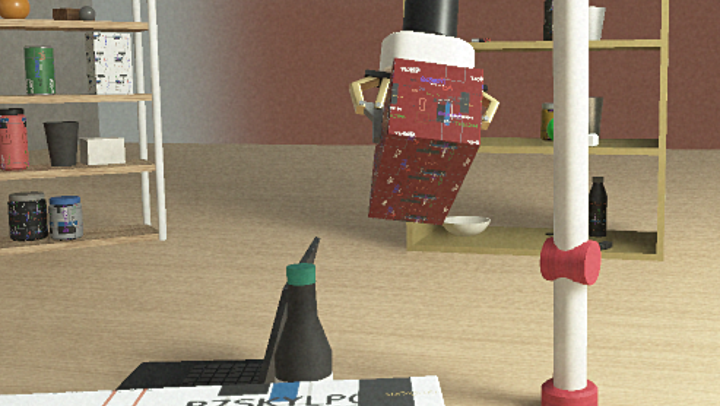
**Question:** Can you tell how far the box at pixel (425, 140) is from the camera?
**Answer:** 0.68 meters

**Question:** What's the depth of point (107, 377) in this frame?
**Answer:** 1.32 meters

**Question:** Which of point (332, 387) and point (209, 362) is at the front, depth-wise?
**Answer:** Point (332, 387)

